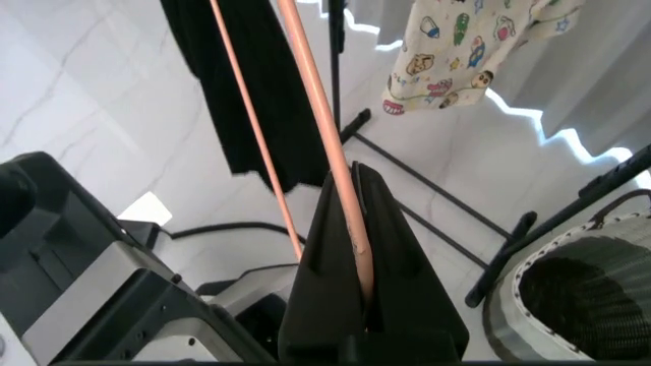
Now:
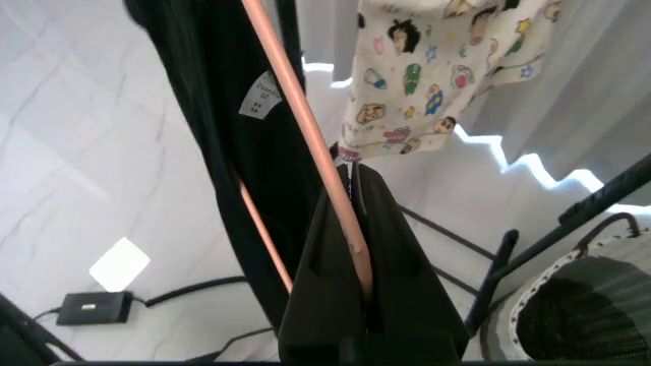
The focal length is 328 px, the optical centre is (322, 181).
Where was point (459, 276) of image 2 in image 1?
[471, 248]
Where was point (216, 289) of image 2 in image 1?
[236, 231]
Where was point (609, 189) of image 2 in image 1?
[635, 159]
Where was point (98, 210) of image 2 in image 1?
[134, 147]
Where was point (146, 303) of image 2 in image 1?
[172, 235]
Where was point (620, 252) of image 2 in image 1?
[638, 235]
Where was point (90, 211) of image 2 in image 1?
[127, 148]
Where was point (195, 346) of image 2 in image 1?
[212, 278]
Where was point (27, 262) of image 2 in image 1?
hidden
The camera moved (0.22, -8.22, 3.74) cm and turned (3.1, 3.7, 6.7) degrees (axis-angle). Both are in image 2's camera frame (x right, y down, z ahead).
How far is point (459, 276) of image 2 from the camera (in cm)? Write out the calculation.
Same point in image 1: (471, 248)
Lens distortion: small
With the camera's turn undone = (471, 248) rotated by (-3.1, -3.7, -6.7) degrees = (455, 248)
Shift in y = 248 − 276 = -28 px
Pixels from centre = 248 − 181 = 67 px
Depth = (focal length × move down − pixels from centre × move ahead) / shift = (328 × (-8.22) − 67 × 3.74) / (-28) = (-2696.16 − 250.58) / (-28) = -2946.74 / (-28) = 105.2 cm
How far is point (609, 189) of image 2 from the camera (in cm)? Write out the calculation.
Same point in image 1: (635, 159)
Lens distortion: too large to triangulate
Depth by eye ≈ 55.2 cm
